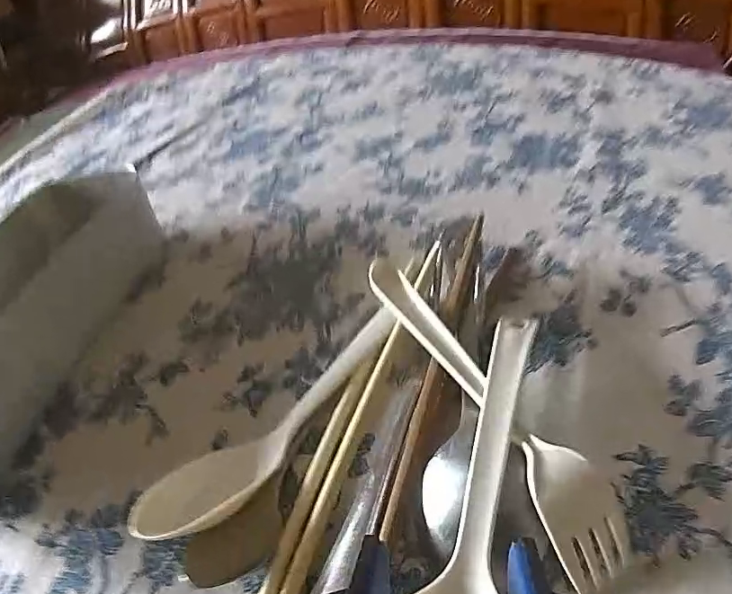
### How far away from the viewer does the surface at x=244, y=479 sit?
0.183 m

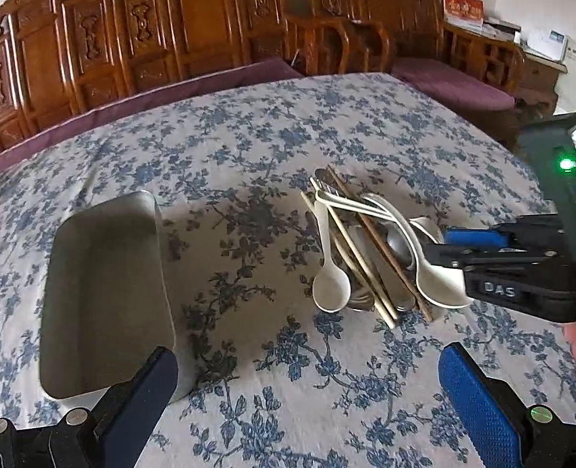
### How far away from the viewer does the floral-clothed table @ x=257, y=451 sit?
0.182 m

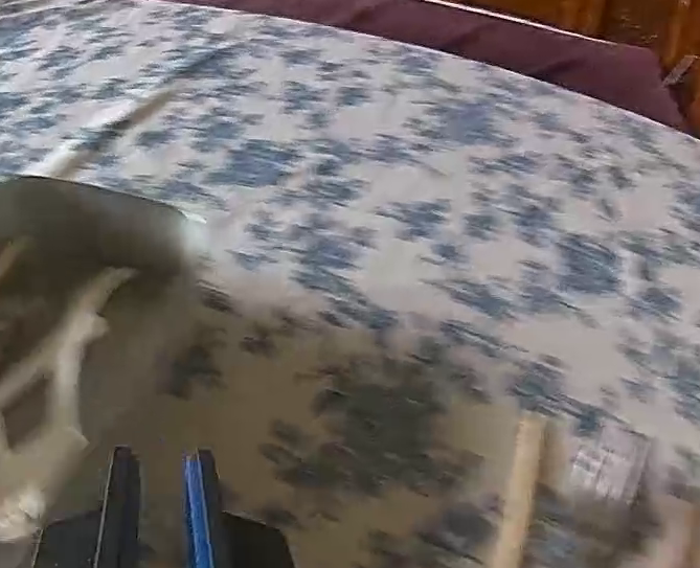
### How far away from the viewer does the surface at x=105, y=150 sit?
0.411 m

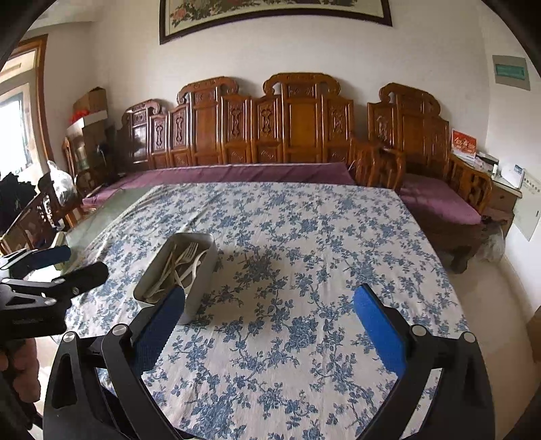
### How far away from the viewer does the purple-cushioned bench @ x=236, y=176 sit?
1.185 m

